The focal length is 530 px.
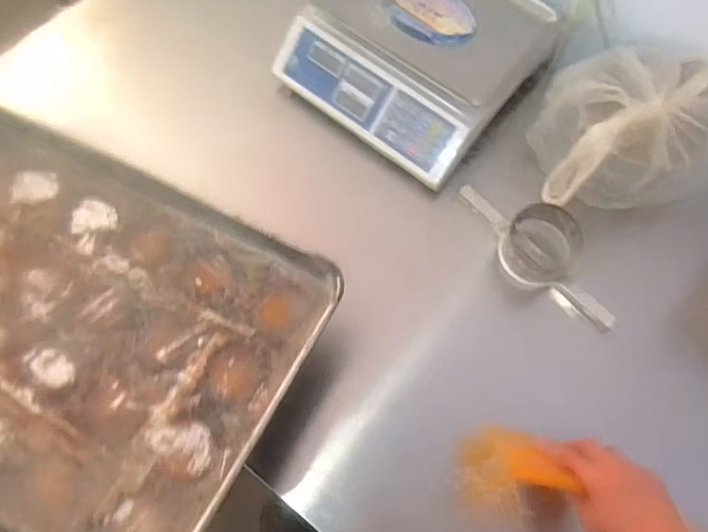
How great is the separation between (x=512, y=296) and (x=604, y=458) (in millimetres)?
316

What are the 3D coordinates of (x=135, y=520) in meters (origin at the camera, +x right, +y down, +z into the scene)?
(-0.220, 0.259, 0.529)

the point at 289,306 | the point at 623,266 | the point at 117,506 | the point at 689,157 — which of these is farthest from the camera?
the point at 623,266

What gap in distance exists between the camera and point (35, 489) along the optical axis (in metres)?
0.543

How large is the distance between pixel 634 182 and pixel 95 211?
2.414ft

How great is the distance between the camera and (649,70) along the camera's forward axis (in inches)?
28.81

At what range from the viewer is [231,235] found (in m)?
0.672

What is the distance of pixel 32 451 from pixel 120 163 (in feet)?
1.200

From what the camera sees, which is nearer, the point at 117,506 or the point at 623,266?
the point at 117,506

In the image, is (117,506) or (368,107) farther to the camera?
(368,107)

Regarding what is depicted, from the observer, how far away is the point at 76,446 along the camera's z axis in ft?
1.851

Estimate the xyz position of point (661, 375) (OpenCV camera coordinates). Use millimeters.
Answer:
(479, 171, 786)

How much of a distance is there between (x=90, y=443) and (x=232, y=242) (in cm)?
27.4

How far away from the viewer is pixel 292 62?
868mm

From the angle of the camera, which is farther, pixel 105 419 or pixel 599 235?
pixel 599 235

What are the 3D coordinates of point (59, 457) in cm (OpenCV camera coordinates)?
(-30.9, 20.3, 55.7)

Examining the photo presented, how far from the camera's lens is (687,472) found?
2.518 feet

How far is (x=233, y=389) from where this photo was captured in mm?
588

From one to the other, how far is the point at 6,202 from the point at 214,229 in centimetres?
27.4

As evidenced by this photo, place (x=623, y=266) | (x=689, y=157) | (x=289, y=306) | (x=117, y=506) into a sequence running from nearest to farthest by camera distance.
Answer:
(x=117, y=506) → (x=289, y=306) → (x=689, y=157) → (x=623, y=266)

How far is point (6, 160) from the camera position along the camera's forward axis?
735mm

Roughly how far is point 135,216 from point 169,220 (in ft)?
0.151

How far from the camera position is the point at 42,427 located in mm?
574
